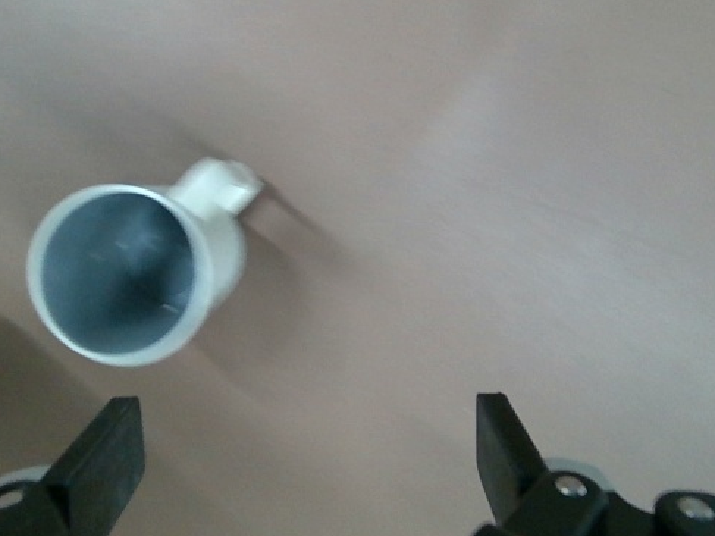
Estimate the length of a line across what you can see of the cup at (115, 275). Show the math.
Actual size ≈ 12.0 cm
Edges: (30, 297), (244, 244)
Apparent size = √((244 − 30)² + (297 − 244)²) = 220 px
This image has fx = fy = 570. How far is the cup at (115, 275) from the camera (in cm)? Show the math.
Distance = focal length × actual size / apparent size = 570 × 12.0 / 220 = 31.1 cm
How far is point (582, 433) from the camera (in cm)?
35.1
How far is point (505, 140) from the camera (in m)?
0.345
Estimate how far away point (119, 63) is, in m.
0.349
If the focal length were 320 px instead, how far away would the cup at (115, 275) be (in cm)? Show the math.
Distance = focal length × actual size / apparent size = 320 × 12.0 / 220 = 17.5 cm
